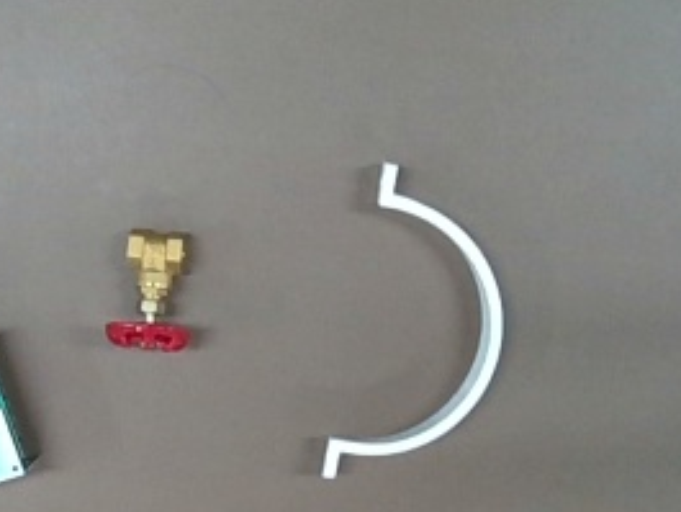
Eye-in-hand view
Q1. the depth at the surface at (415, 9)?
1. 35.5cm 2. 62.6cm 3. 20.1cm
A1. 2

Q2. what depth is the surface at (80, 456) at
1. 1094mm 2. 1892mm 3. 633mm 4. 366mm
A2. 3

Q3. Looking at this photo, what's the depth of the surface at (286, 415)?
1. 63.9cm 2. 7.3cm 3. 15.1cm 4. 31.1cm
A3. 1

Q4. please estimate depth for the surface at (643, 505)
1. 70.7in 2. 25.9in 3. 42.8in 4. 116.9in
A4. 2

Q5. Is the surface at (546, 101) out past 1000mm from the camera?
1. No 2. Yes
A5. 1

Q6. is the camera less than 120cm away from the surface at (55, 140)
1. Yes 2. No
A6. 1

